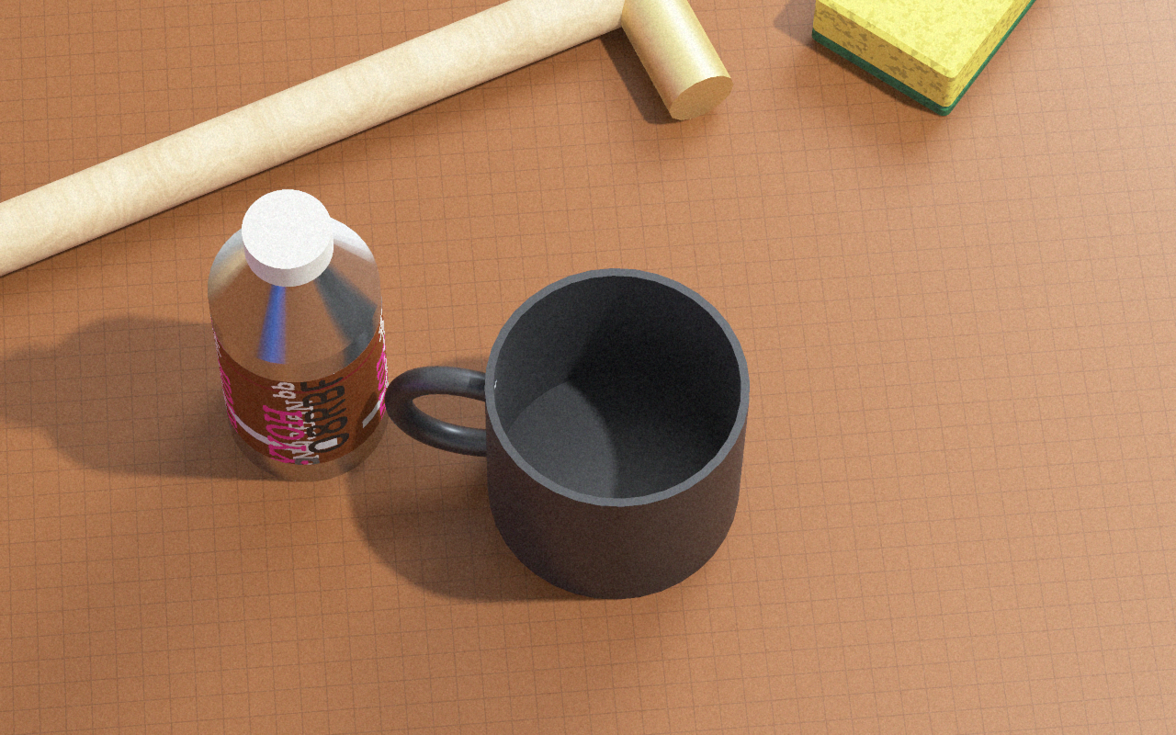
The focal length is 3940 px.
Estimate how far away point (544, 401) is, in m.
1.436
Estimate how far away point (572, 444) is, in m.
1.428
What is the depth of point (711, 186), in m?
1.481
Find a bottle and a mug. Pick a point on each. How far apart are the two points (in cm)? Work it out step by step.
Bottle: at (299, 339), depth ≈ 133.4 cm
Mug: at (602, 427), depth ≈ 143.1 cm
Gap in the image plane ≈ 10.7 cm
Depth gap = 143.1 - 133.4 = 9.7 cm
Total distance = sqrt(gap in the image plane^2 + depth gap^2) = sqrt(10.7^2 + 9.7^2) = 14.4 cm
